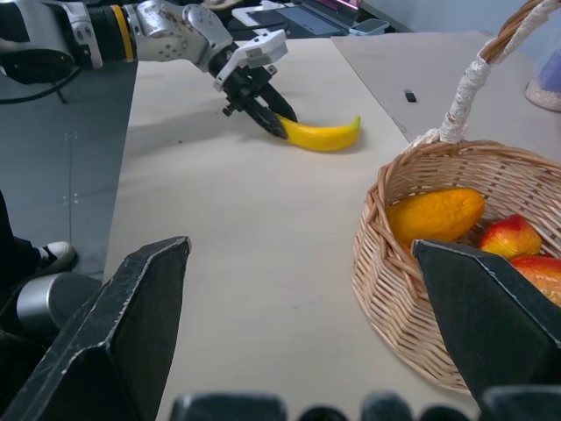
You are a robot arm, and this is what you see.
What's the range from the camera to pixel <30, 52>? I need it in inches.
about 12.9 in
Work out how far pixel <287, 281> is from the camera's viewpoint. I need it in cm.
about 32.4 cm
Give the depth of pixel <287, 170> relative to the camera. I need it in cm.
about 43.0 cm
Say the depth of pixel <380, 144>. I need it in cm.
about 47.9 cm
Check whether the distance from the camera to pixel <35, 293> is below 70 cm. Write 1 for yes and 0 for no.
1
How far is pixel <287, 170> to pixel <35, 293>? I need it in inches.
about 12.6 in
